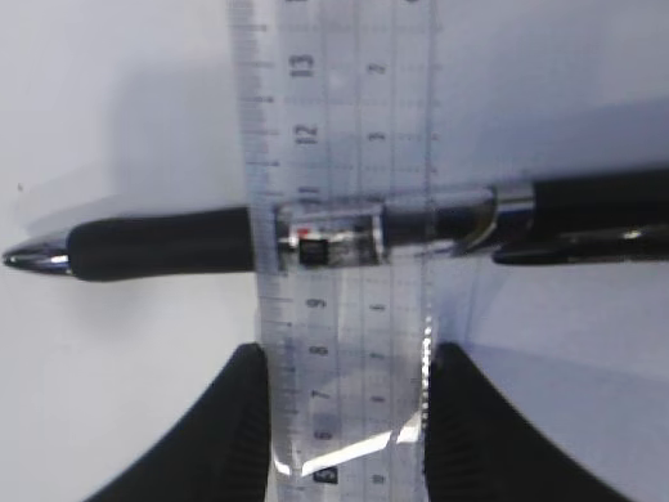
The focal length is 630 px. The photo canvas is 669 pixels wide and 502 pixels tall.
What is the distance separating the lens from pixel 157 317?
12.7 cm

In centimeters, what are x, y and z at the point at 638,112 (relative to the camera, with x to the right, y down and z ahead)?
(4.5, -2.1, 9.3)

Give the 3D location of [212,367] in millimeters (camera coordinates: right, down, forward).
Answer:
(-24, 23, 129)

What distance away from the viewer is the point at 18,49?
0.364ft

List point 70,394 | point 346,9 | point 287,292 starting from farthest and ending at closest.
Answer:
1. point 70,394
2. point 287,292
3. point 346,9

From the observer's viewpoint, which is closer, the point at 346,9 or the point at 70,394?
the point at 346,9

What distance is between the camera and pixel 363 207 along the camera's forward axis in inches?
3.79

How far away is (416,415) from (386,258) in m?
0.033

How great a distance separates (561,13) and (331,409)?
0.076m

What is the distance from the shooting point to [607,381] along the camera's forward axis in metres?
0.112

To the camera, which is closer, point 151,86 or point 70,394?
point 151,86

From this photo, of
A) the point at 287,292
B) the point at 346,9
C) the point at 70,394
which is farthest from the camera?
the point at 70,394

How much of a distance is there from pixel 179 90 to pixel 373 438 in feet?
0.233

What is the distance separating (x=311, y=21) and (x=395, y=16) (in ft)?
0.038

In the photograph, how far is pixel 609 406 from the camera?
114mm

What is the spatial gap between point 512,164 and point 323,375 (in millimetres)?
48

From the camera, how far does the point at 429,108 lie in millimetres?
95

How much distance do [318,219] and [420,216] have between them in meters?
0.016

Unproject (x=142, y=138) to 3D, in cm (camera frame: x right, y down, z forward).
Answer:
(-3.4, -2.0, 11.2)

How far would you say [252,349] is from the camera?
0.383 feet

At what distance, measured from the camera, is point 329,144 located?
0.305ft

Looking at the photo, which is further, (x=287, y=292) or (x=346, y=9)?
(x=287, y=292)

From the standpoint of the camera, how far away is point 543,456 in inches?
3.16
